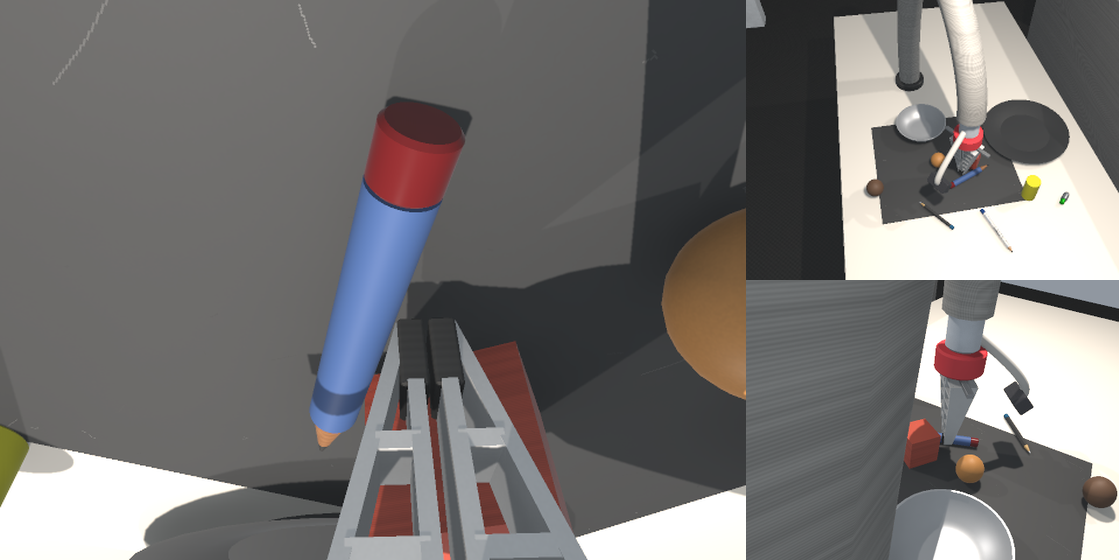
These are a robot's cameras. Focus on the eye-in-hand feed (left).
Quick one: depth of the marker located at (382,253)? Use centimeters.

8.9 cm

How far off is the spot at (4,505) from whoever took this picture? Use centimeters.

22.6 cm

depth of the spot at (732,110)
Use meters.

0.085 m

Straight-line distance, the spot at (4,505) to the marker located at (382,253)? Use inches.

9.8 in

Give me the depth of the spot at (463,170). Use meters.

0.093 m

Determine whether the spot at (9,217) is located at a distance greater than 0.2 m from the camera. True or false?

false

